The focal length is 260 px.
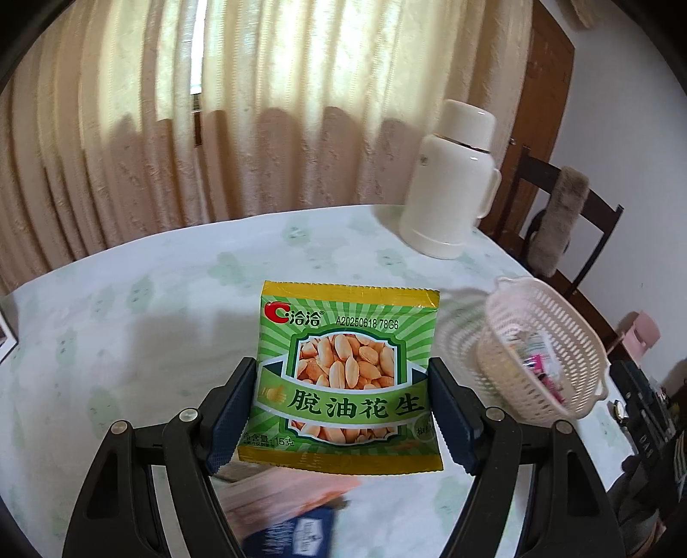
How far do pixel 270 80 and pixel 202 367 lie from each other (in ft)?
2.569

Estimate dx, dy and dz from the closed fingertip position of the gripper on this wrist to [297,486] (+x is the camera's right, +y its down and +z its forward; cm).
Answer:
(-2.9, 9.5, 0.8)

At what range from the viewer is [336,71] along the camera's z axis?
62.4 centimetres

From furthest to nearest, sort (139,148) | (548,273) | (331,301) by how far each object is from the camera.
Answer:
(548,273), (139,148), (331,301)

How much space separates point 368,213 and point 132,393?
0.444m

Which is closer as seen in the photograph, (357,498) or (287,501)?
(287,501)

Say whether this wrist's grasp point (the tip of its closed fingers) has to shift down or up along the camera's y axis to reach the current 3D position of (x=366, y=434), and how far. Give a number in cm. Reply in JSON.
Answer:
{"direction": "down", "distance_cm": 2.0}

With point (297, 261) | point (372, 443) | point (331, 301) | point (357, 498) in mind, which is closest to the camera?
point (372, 443)

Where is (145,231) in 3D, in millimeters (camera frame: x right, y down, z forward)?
(-661, -203, 692)

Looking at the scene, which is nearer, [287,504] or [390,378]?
[390,378]

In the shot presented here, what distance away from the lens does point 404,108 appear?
2.632 ft

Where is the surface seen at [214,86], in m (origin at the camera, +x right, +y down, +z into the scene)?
(-0.343, -0.550, 0.486)

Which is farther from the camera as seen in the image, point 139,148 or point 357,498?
point 139,148

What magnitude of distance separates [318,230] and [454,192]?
216mm

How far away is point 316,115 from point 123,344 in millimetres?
738

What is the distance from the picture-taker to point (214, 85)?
0.483m

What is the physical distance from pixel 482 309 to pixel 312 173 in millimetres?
671

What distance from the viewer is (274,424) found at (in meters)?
0.091

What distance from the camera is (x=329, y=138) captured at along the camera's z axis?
2.604ft

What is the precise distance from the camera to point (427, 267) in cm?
38.2

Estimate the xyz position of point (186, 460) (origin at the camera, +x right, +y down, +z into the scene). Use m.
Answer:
(-0.042, 0.045, 0.051)

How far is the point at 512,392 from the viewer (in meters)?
0.199

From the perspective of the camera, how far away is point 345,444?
88mm

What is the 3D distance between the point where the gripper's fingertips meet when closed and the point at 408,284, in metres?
0.237

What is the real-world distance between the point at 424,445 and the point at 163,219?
2.731 feet

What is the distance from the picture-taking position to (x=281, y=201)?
863mm

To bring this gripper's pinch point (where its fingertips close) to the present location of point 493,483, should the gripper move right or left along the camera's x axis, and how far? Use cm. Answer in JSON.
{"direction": "right", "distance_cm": 3.8}
